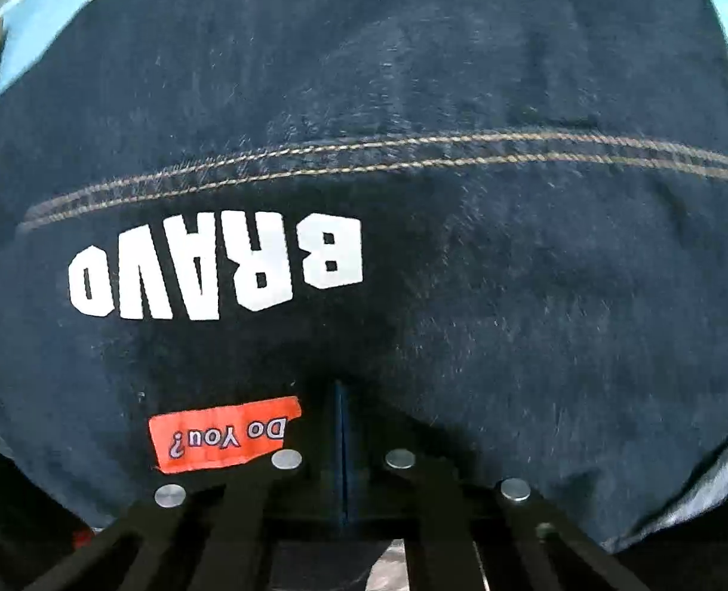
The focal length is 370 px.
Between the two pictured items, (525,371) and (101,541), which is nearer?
(101,541)

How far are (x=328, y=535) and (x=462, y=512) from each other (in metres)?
0.028

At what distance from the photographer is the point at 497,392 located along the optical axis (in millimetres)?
114

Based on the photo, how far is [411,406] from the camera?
0.383ft

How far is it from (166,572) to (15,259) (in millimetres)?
172

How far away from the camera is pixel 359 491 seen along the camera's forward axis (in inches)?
2.88

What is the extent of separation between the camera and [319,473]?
78 mm

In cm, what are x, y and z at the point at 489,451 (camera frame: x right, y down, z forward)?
(4.5, 5.4, 11.5)

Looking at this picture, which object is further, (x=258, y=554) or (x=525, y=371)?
(x=525, y=371)

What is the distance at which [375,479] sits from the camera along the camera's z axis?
0.077 meters

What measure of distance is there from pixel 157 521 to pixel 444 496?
60mm

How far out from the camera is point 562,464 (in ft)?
0.366

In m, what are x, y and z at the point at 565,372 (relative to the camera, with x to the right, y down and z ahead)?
(0.070, 0.026, 0.112)

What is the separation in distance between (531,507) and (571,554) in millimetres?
16

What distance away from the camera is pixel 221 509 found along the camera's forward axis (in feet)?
0.198

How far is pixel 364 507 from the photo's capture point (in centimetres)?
6.9

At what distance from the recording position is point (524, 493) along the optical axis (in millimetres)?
68

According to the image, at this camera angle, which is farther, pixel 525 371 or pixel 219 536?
pixel 525 371

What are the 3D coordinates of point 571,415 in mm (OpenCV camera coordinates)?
(75, 42, 112)

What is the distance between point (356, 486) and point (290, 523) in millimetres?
17

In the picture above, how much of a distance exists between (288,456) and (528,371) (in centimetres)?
8.1
